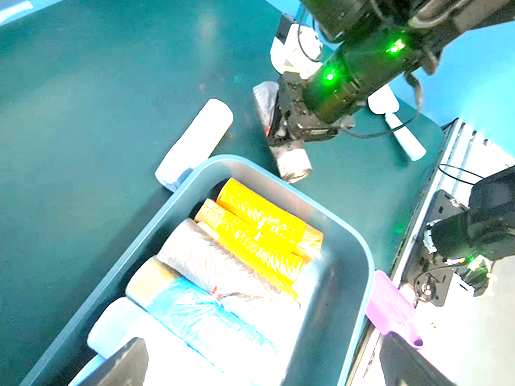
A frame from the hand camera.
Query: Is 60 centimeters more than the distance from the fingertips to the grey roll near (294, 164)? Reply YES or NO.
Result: YES.
